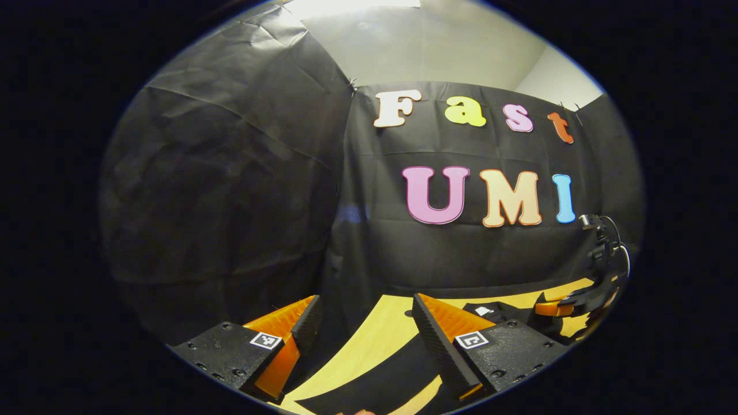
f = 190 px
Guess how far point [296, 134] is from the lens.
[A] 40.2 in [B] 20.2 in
[B] 20.2 in
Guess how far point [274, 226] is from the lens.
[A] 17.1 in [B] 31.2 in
[A] 17.1 in
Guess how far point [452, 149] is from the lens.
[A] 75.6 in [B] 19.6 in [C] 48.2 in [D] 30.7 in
[D] 30.7 in
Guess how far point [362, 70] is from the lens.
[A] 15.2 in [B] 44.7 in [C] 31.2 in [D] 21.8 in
[B] 44.7 in
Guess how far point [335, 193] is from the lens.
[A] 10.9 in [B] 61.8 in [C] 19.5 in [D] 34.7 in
[D] 34.7 in
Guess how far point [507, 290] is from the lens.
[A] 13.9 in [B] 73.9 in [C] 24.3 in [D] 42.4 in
[C] 24.3 in
